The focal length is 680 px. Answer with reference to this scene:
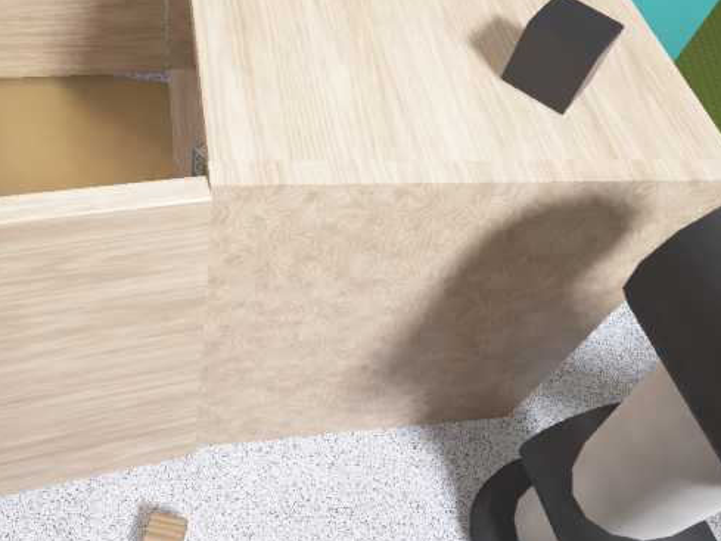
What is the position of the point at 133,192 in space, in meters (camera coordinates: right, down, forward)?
(-0.095, -0.032, 0.278)

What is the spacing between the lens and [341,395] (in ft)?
1.67

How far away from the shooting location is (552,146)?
35.3cm

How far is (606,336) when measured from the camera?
0.70m

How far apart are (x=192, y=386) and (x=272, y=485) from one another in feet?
0.49

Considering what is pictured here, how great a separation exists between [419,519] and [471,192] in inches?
12.71

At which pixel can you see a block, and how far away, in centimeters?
(164, 537), 47.2 centimeters

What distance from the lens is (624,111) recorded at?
0.38m

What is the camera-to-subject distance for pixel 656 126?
1.253ft

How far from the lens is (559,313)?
18.19 inches

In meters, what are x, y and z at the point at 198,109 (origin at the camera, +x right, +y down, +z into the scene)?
(-0.178, -0.175, 0.737)

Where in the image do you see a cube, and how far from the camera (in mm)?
[561, 52], 347 mm

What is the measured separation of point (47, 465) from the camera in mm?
460

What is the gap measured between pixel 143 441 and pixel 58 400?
10.5 centimetres

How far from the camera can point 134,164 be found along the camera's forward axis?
0.69 meters

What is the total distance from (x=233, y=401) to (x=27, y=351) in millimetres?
173
